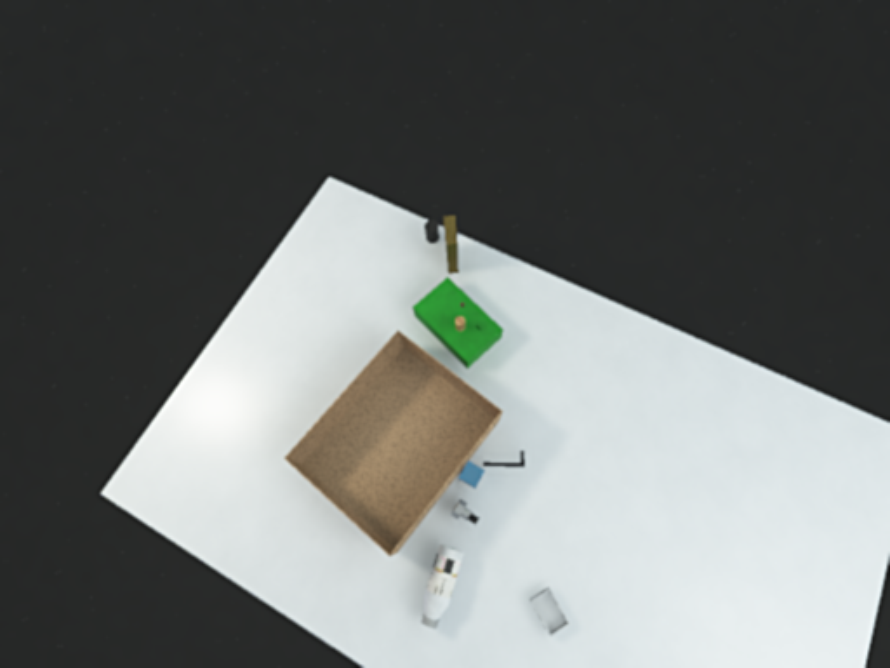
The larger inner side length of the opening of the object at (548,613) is 2.4 inches.
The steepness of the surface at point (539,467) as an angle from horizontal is 0 degrees.
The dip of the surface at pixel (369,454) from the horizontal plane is 0 degrees.
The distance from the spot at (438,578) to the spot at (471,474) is 7.7 inches.
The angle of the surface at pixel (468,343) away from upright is 89 degrees.
